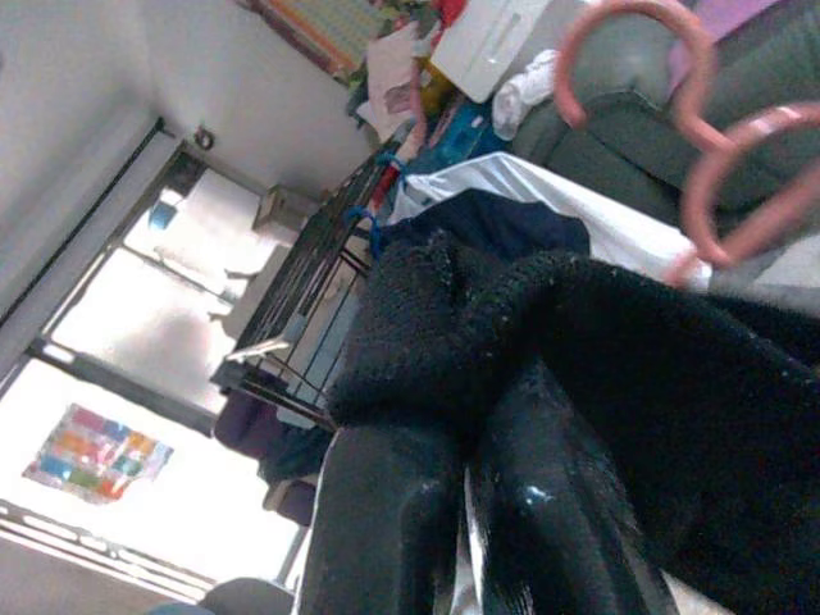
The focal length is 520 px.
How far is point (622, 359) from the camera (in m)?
0.080
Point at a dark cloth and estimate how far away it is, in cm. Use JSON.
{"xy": [496, 224], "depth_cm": 91.4}
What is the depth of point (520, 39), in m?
1.190
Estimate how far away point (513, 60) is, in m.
1.225
